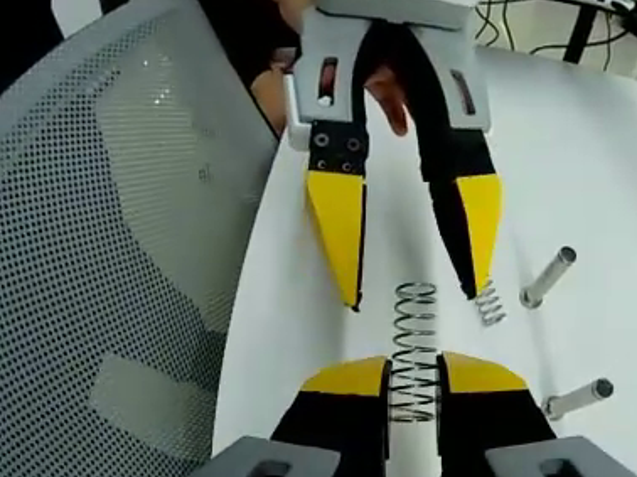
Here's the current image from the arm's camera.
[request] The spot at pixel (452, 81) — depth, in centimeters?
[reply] Looks like 13.9 cm.
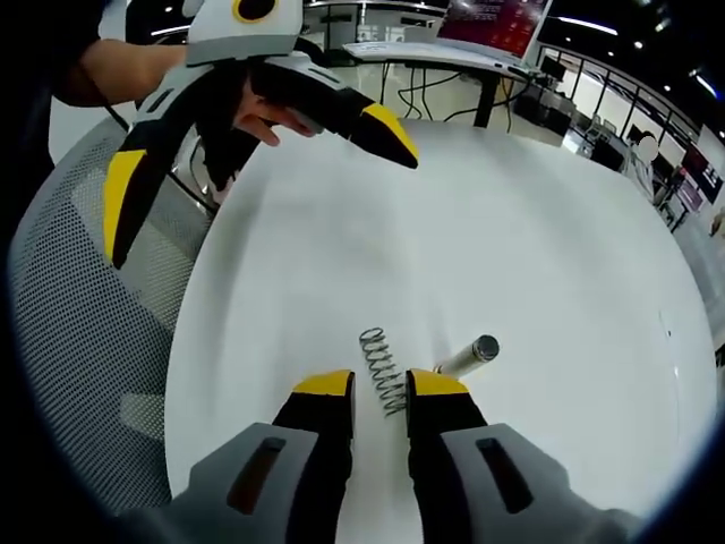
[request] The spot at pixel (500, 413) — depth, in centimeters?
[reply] Looks like 11.2 cm.
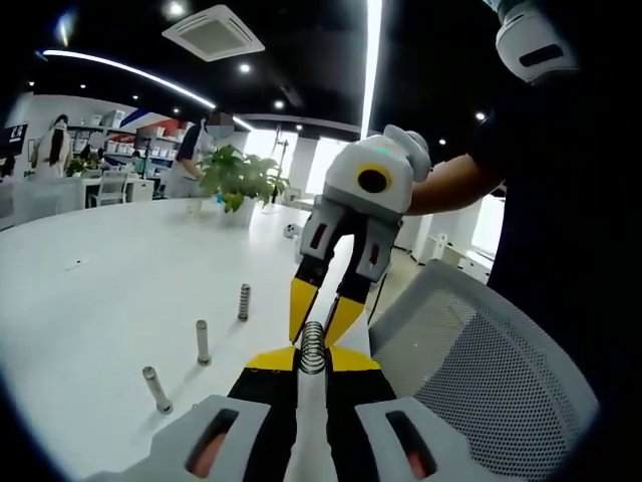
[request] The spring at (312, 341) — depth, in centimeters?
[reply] Looks like 12.7 cm.
